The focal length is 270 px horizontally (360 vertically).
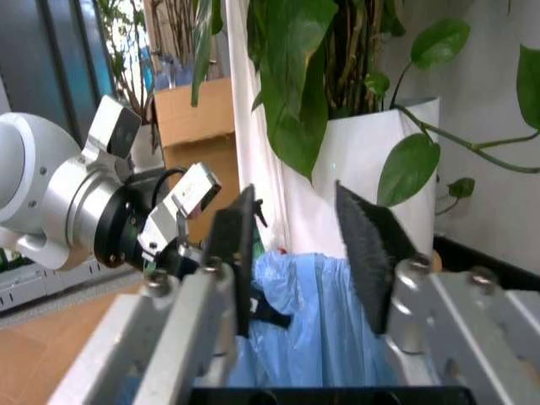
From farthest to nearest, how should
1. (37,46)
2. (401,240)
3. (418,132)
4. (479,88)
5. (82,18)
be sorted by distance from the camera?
(82,18), (37,46), (479,88), (418,132), (401,240)

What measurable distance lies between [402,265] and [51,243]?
0.334m

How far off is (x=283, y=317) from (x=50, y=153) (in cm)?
26.1

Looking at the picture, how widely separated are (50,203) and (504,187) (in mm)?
931

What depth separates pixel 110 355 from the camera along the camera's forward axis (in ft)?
0.206

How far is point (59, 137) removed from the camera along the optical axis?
0.918ft

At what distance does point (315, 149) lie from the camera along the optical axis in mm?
452

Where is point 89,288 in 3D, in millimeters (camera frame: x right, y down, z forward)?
(-765, 270, 1163)

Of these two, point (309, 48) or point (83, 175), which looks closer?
point (83, 175)

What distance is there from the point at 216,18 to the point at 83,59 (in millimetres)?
2109

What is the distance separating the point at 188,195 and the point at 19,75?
1242 millimetres

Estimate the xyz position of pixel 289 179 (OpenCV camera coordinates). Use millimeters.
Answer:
(51, -43, 627)

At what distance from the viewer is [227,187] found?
117.2cm

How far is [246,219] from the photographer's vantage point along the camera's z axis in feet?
0.359

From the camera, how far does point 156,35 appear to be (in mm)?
1744

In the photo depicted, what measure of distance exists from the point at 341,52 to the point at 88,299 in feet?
3.729

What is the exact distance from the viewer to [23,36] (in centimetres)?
114.0

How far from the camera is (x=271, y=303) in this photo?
27.4cm

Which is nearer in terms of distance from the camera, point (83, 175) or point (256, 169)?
point (83, 175)

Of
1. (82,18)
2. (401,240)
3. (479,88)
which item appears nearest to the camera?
(401,240)

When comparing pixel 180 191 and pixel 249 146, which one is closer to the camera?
pixel 180 191

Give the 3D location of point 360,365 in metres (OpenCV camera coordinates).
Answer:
(0.088, 0.113, 0.254)

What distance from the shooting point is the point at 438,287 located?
7.2 cm
